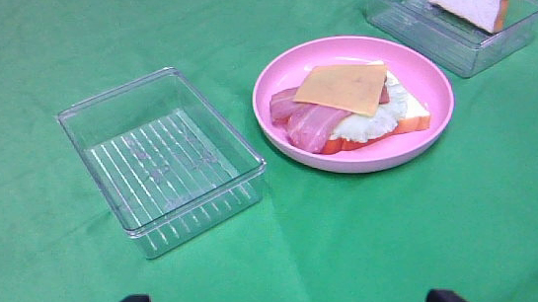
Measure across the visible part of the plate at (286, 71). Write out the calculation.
Real span ≈ 20.8 cm
Edge pixels: (253, 104), (453, 104)
Span in pixels = 453 - 253 = 200 px
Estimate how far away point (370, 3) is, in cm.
64.4
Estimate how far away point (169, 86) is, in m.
0.537
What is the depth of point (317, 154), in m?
0.491
